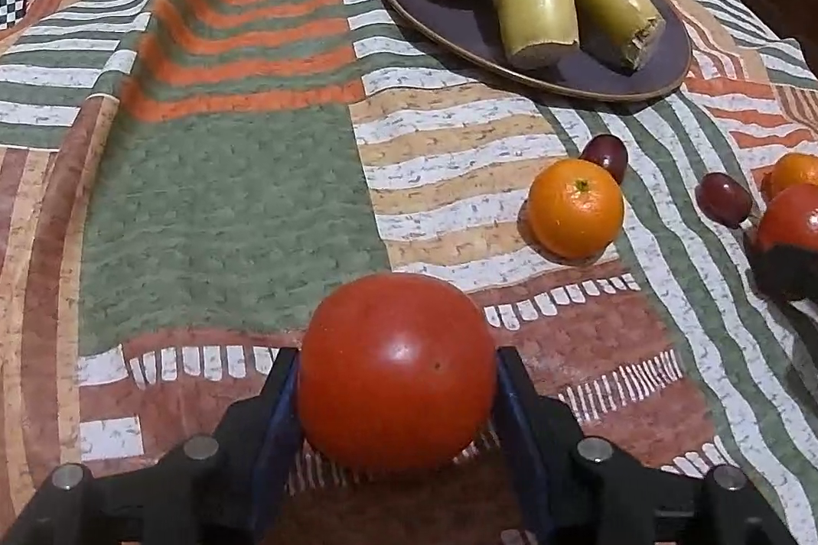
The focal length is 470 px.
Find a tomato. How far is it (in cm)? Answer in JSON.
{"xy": [397, 368], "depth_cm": 9.1}
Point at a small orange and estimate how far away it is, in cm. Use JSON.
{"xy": [575, 203], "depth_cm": 14.3}
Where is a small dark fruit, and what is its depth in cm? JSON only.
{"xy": [725, 199], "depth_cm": 16.8}
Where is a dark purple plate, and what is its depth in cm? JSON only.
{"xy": [461, 24], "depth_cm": 22.3}
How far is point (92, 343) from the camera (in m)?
0.12
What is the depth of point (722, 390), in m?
0.12
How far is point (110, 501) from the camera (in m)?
0.06
